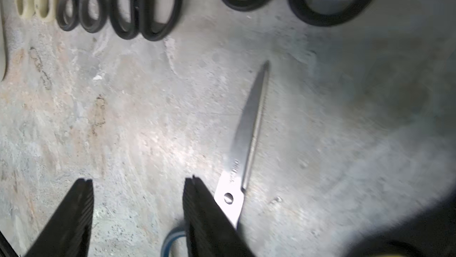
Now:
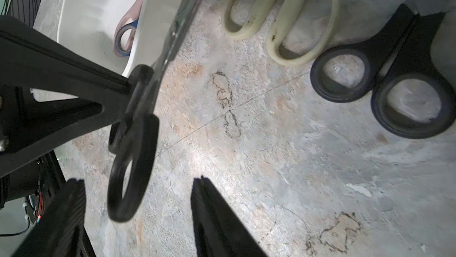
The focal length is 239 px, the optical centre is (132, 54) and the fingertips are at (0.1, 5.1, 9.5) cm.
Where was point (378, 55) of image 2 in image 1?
out of view
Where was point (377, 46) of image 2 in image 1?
out of view
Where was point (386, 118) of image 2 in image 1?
[86, 26]
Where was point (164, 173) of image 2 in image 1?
[29, 146]
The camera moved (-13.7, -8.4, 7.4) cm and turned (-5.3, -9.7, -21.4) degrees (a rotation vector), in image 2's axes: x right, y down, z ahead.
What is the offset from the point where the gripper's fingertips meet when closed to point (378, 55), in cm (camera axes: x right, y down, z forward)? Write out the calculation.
Same point in image 1: out of view, so can't triangulate
Depth ≈ 14.1 cm
Right of the camera = (x - centre x) * depth / focal length = (378 - 132) * 14.1 / 239 = 14.5 cm
Down from the camera = (y - centre y) * depth / focal length = (55 - 54) * 14.1 / 239 = 0.1 cm
Offset = (right, down, depth) - fingertips = (14.5, 0.1, 14.1) - (0.1, 5.1, 9.5) = (14.4, -5.0, 4.6) cm
Between the fingers? no
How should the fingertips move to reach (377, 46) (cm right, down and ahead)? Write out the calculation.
Same point in image 1: out of view, so can't triangulate
Depth ≈ 14.1 cm
Right of the camera = (x - centre x) * depth / focal length = (377 - 132) * 14.1 / 239 = 14.5 cm
Down from the camera = (y - centre y) * depth / focal length = (46 - 54) * 14.1 / 239 = -0.5 cm
Offset = (right, down, depth) - fingertips = (14.5, -0.5, 14.1) - (0.1, 5.1, 9.5) = (14.4, -5.6, 4.6) cm
Between the fingers? no
